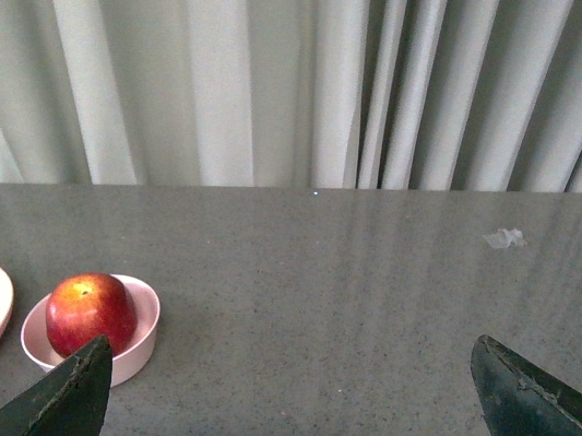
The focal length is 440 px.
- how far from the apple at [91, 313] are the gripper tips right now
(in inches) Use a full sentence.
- The distance separating the apple at [91, 313] from the fingertips is 11.4 in.
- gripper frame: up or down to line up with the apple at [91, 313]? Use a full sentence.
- To aim directly at the apple at [91, 313], the end effector must shift, in its own frame, down.
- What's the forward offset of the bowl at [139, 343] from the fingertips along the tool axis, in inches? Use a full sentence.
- Projected onto the approach axis, the distance from the fingertips to the bowl at [139, 343] comes to 7.6 in.
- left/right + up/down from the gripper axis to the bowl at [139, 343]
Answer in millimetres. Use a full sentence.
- Aligning the claw with the bowl at [139, 343] in the end effector's frame takes 104 mm to the left and 174 mm down.
